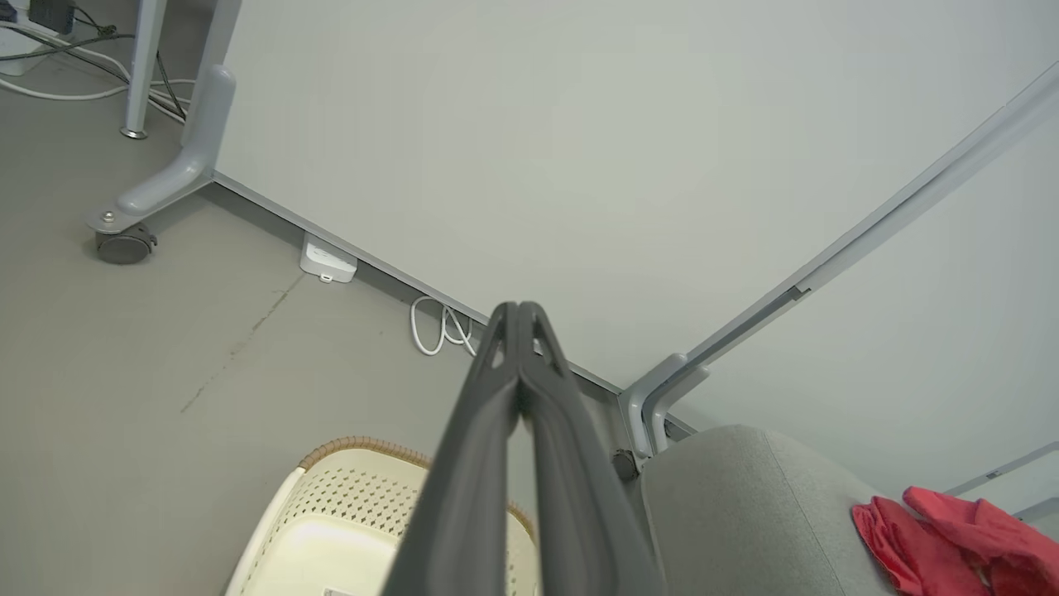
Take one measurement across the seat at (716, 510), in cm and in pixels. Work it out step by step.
Physical size ≈ 28.0 cm
Opposite edges: (644, 510), (850, 510)
Apparent size = 850 - 644 = 206 px
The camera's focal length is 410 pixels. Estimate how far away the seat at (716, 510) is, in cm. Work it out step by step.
Distance = focal length * physical size / apparent size = 410 * 28.0 / 206 = 55.7 cm
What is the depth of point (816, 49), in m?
0.54
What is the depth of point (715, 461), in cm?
61.1
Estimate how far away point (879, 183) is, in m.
0.65
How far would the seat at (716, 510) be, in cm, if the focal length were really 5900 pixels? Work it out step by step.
Distance = focal length * physical size / apparent size = 5900 * 28.0 / 206 = 801.9 cm
